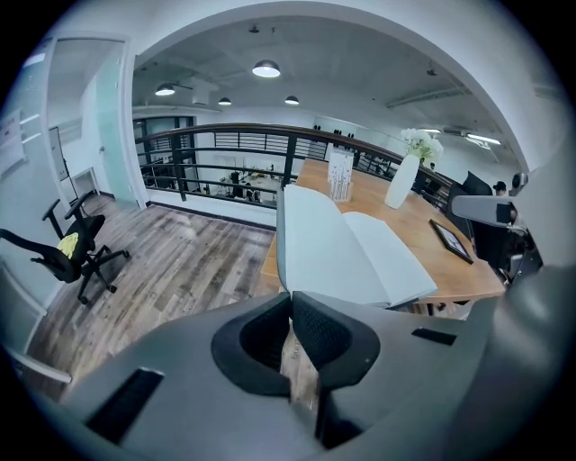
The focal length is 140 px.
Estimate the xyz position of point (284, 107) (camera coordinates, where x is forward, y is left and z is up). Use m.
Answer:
(4.411, 0.156, 4.812)

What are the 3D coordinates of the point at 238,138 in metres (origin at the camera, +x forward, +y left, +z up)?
(5.504, 2.330, 4.189)

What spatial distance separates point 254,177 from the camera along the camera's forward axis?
531.1cm

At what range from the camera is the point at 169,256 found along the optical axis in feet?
3.213

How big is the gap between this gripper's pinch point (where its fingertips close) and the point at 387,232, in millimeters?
268

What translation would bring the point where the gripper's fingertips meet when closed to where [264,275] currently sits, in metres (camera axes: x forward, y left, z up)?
(0.059, 0.040, -0.008)

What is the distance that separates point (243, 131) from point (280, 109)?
523.0 cm

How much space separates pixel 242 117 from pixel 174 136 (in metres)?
5.105

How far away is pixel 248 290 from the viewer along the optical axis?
0.893 meters

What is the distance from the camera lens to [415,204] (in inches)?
22.97

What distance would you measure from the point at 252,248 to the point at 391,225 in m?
1.094

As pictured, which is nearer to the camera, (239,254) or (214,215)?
(239,254)

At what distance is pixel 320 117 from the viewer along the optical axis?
471.0 centimetres

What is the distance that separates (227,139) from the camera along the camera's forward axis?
5601mm

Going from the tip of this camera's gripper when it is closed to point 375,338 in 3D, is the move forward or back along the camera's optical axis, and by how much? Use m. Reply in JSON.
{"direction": "back", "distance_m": 0.066}

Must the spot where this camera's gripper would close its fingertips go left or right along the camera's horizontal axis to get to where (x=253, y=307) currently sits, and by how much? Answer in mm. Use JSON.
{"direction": "left", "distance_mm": 30}

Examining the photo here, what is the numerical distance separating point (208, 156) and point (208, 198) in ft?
19.129

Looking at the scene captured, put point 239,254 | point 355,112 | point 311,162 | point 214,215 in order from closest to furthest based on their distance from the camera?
1. point 311,162
2. point 239,254
3. point 214,215
4. point 355,112

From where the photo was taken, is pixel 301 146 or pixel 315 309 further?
pixel 301 146

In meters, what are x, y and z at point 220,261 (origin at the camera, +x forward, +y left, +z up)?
(1.041, 0.569, -0.283)

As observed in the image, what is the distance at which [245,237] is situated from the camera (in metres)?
1.309

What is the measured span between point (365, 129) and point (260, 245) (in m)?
6.642

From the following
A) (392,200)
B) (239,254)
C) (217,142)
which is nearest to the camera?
(392,200)

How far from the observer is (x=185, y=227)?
1308 millimetres

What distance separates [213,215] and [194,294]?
0.941 metres

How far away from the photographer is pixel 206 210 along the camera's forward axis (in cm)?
147.3

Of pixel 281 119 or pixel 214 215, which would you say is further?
pixel 281 119
